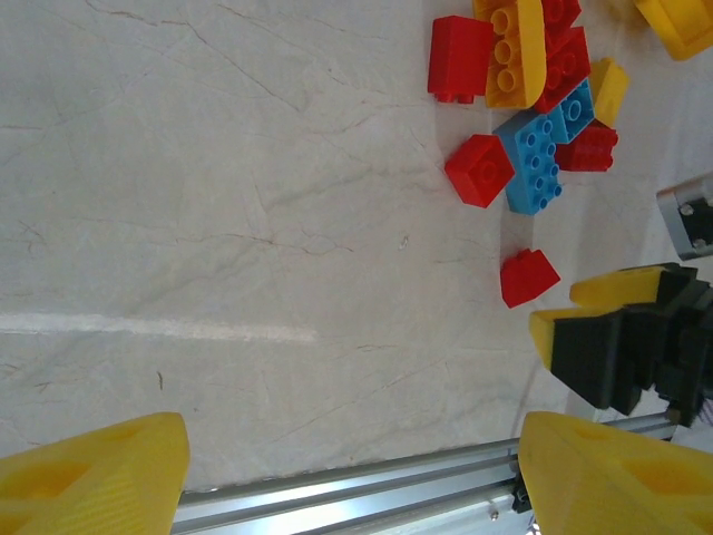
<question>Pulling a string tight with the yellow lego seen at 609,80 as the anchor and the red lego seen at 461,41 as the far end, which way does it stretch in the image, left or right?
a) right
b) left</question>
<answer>b) left</answer>
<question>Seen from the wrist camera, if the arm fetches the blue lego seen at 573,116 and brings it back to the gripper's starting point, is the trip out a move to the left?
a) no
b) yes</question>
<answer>a) no</answer>
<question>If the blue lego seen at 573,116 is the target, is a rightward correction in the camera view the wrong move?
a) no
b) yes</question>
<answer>a) no</answer>
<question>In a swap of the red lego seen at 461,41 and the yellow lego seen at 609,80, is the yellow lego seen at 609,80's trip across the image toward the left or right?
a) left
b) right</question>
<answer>a) left</answer>
